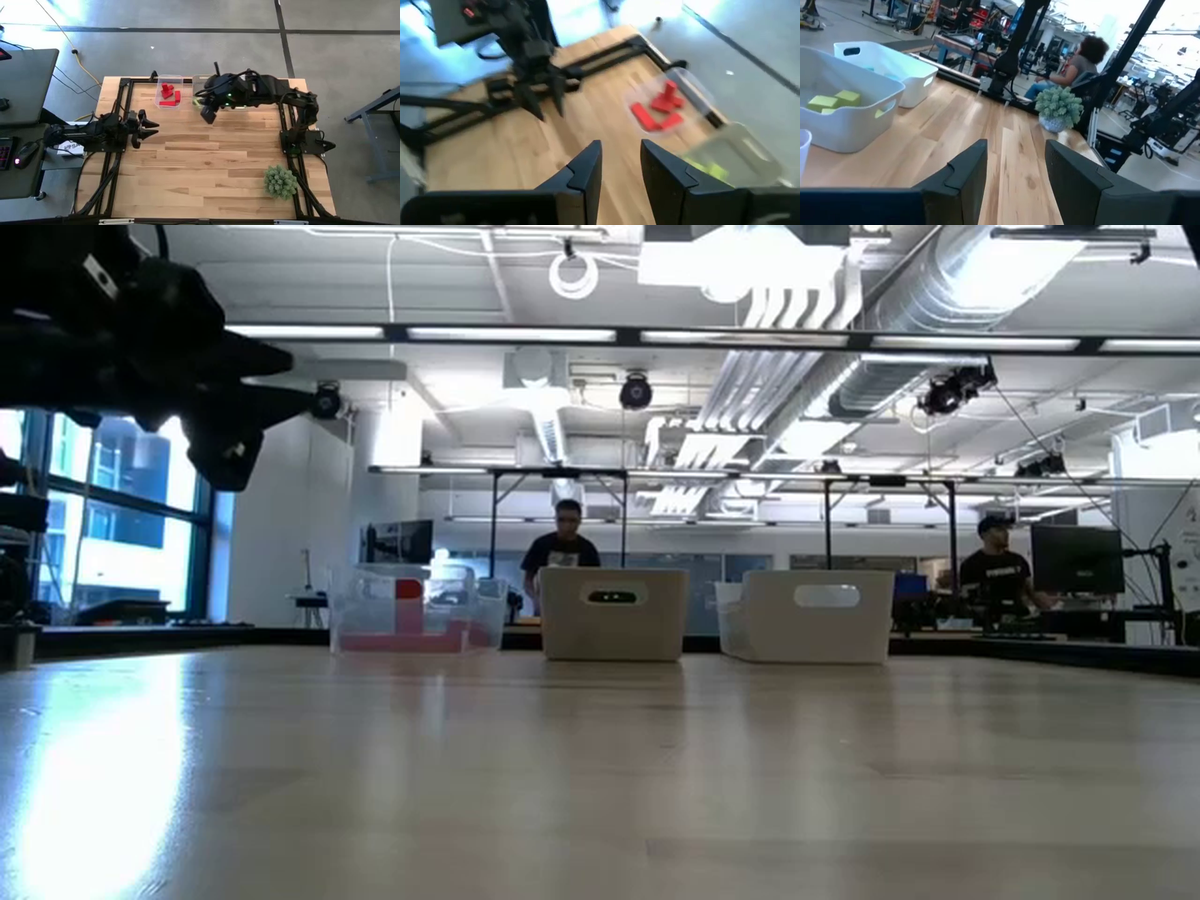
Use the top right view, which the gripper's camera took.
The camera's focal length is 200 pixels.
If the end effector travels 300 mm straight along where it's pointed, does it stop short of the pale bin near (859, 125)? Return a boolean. False
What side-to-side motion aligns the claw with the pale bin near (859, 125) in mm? Probably 206 mm to the left.
